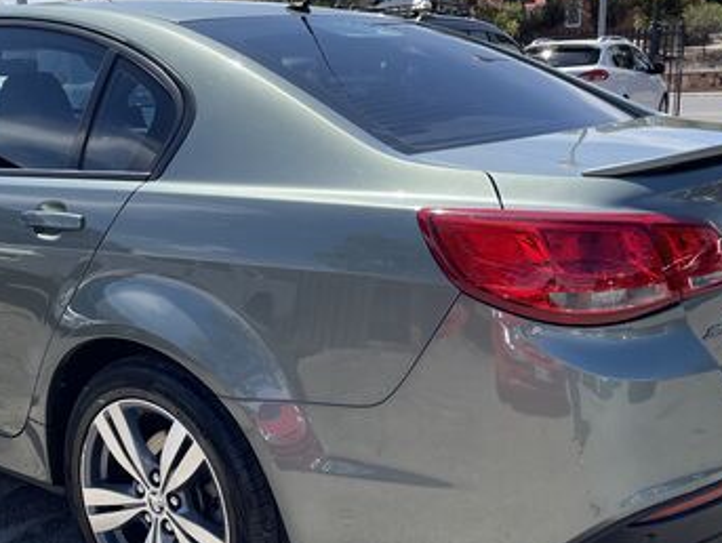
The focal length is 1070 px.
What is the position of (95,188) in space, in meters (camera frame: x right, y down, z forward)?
(-0.67, -0.21, 2.65)

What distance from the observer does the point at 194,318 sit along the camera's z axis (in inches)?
93.4

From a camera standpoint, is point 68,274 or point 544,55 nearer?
point 68,274

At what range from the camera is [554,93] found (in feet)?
10.6

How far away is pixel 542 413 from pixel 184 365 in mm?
820

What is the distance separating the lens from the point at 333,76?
2687mm

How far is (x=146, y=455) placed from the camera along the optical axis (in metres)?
2.58

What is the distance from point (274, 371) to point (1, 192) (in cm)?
107

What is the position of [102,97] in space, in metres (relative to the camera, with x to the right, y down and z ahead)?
(-0.68, -0.46, 2.79)

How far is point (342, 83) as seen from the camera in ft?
8.73

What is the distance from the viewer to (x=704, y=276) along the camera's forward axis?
217cm

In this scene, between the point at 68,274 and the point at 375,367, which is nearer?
the point at 375,367

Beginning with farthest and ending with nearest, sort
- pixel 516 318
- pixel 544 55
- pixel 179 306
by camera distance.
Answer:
pixel 544 55, pixel 179 306, pixel 516 318

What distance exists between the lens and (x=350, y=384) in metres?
2.19

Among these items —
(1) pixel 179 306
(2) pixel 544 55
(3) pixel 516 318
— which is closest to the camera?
(3) pixel 516 318

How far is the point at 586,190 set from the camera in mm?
2109

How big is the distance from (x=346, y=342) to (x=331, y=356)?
5 cm

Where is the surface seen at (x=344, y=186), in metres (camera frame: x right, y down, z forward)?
(-0.04, -0.18, 2.27)

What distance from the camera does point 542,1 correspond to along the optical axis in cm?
5326

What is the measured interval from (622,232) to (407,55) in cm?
121

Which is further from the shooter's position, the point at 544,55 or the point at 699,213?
the point at 544,55

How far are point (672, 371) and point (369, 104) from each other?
0.96m

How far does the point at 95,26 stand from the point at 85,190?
1.69 ft
